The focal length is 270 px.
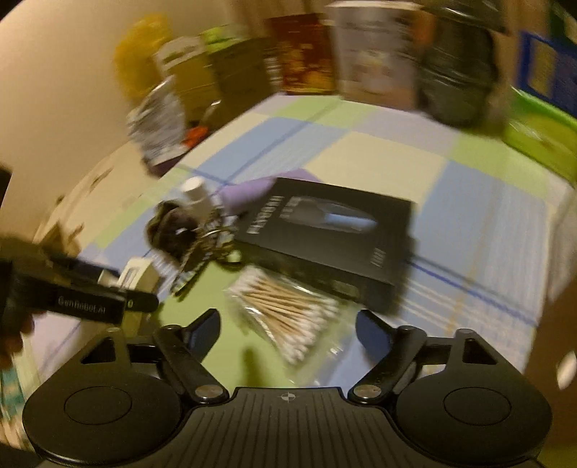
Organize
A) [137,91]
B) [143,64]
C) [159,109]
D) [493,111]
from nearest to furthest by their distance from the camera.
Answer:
[493,111], [159,109], [143,64], [137,91]

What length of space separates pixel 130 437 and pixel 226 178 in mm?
321

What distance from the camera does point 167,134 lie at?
93.1cm

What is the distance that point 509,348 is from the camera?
14.1 cm

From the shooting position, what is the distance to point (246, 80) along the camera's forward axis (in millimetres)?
1036

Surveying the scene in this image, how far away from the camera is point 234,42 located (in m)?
0.993

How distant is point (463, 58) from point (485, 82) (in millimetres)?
45

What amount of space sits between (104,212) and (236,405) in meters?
1.101

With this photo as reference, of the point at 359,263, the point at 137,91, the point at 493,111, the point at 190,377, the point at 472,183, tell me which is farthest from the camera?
the point at 137,91

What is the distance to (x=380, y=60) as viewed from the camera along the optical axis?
320 millimetres

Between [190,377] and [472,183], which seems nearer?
[190,377]

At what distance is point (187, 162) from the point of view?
378 millimetres

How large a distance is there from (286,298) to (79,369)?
14.8 cm

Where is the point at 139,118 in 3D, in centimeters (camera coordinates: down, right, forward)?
(-50.8, -56.8, 83.8)

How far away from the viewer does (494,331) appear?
15.3 cm

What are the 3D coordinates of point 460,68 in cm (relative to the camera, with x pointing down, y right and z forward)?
(-24.1, 23.0, 24.1)

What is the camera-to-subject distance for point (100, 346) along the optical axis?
70 mm

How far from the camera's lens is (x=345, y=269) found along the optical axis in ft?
0.547

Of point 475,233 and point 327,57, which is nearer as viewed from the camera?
point 475,233

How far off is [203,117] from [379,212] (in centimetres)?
106.2

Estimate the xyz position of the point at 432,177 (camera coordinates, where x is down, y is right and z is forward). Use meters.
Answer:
(-0.081, 0.163, 0.263)

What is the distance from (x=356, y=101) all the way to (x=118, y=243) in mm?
431
